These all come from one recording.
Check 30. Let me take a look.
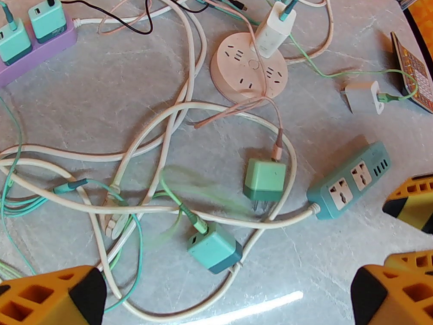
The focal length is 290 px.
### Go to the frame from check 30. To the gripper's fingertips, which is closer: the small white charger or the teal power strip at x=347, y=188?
The teal power strip

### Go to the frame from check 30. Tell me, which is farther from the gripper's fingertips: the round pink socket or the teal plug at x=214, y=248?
The round pink socket

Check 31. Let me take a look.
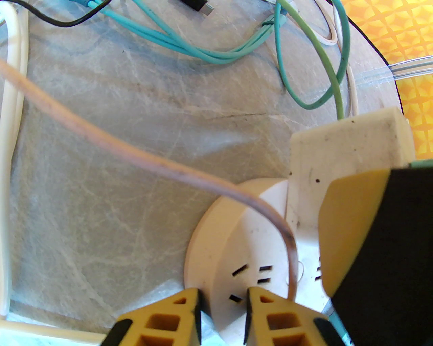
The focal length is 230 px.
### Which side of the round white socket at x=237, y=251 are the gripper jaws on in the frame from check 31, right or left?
Left

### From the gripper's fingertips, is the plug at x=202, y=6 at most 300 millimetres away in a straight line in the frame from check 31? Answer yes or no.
Yes

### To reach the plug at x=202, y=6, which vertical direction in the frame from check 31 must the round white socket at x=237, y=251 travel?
Up

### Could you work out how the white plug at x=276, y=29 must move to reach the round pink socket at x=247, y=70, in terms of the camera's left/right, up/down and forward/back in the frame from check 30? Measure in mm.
Left: 32 millimetres, down: 44 millimetres, forward: 37 millimetres

